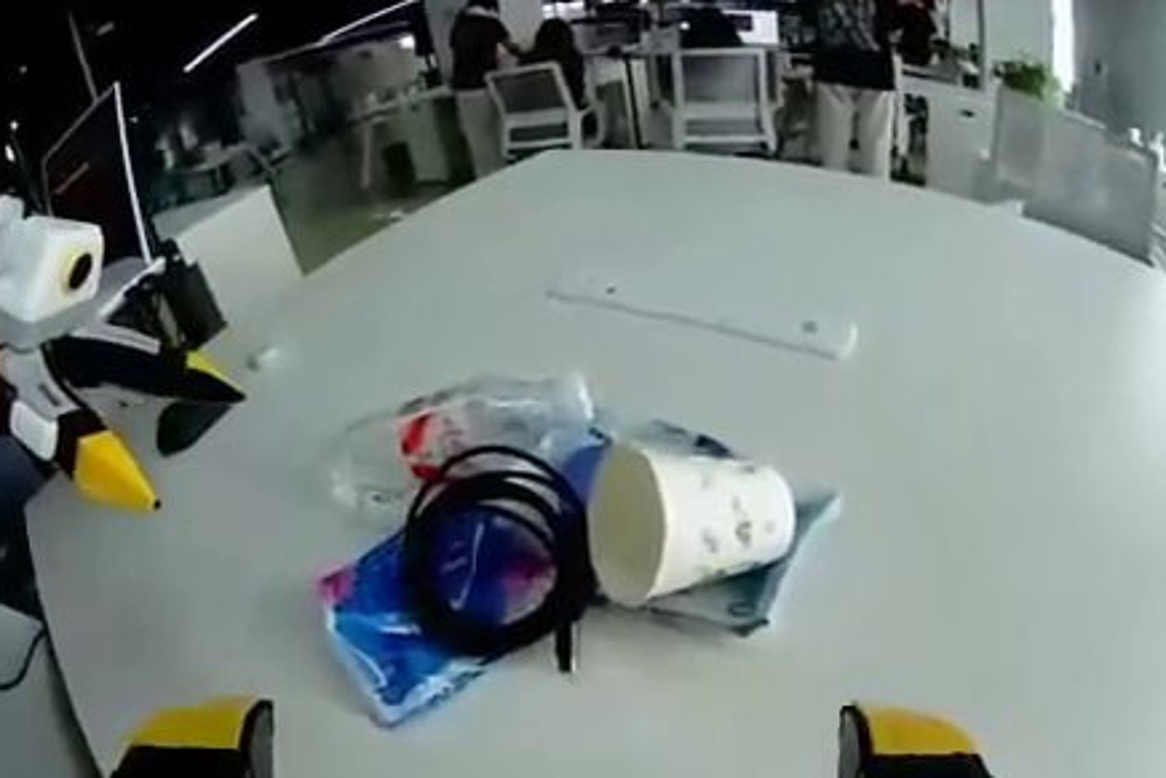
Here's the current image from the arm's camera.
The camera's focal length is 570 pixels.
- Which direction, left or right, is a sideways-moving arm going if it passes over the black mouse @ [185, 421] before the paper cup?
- Right.
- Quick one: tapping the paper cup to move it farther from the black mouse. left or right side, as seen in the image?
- Left.
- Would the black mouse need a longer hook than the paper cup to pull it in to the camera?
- Yes.
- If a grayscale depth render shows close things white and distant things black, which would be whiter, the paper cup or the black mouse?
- The paper cup.
